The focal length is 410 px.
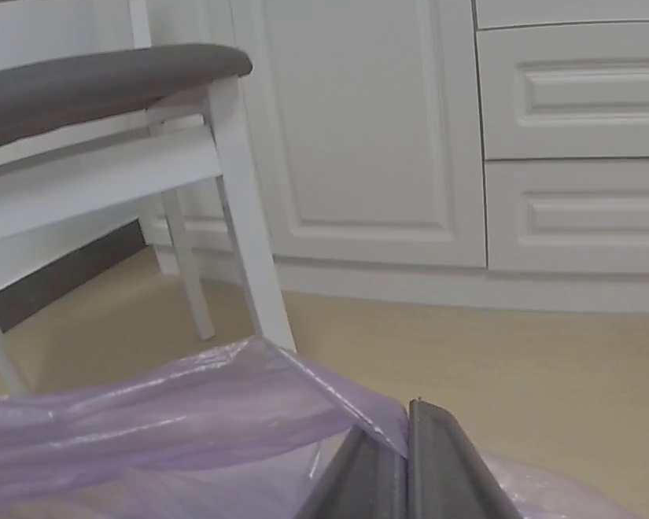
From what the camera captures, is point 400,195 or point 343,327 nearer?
point 400,195

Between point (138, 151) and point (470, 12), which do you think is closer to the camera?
point (138, 151)

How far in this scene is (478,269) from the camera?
0.63 meters

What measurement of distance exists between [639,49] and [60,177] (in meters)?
0.61

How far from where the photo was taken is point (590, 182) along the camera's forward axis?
0.48 meters

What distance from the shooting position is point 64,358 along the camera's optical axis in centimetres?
74.4

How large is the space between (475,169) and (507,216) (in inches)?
3.45

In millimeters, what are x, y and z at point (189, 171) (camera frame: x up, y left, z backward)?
(61, 98, -287)

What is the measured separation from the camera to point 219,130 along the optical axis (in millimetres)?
287

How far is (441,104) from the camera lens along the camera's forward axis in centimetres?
52.8

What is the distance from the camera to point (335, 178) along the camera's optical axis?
66.7 cm

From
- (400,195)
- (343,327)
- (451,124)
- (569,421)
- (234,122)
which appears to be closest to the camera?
(234,122)

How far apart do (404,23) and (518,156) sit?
0.25 metres

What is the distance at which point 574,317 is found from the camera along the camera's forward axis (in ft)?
1.90

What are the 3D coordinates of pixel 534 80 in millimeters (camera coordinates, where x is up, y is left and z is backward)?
(231, -271, -451)

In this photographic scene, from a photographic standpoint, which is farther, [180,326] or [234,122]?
[180,326]

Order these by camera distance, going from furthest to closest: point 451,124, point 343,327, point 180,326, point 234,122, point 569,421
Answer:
point 180,326 → point 343,327 → point 451,124 → point 569,421 → point 234,122

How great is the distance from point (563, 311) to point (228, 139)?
1.904 ft

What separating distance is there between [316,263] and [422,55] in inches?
16.78

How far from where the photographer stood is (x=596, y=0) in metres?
0.37

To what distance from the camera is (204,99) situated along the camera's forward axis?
0.913 ft

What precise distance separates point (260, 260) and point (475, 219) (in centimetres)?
38.1

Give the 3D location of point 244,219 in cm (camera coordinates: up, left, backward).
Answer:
(3.0, 6.2, -31.8)
